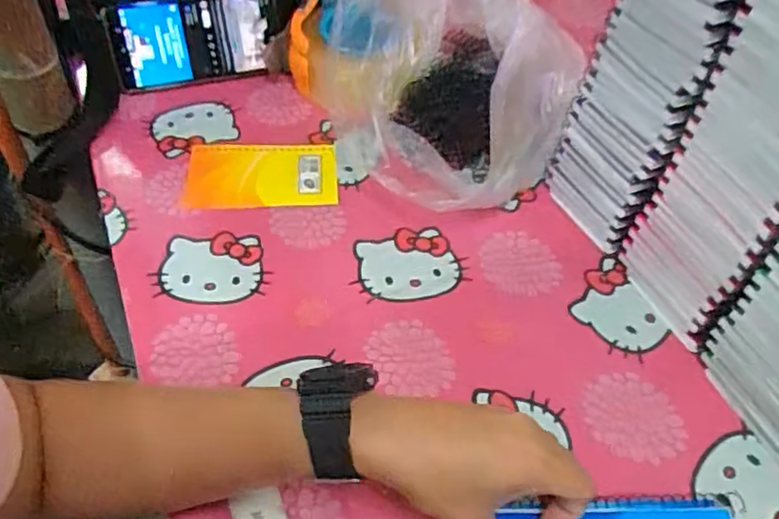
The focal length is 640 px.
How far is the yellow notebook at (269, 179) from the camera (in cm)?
55.9
